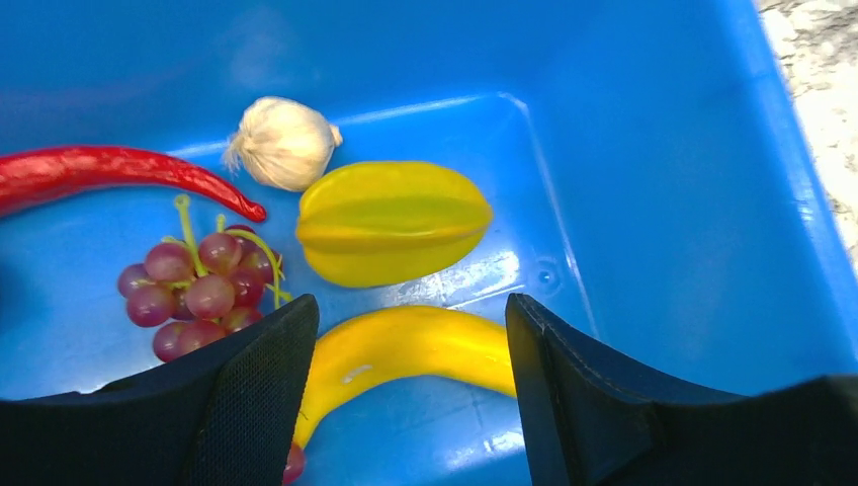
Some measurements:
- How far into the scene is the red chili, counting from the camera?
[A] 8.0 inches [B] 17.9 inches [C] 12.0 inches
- A
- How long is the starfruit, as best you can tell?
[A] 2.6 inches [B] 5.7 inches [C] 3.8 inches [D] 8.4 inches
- C
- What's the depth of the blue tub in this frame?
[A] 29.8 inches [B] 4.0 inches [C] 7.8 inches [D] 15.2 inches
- C
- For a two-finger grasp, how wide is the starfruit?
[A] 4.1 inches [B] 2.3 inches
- B
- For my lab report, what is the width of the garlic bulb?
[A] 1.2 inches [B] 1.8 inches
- B
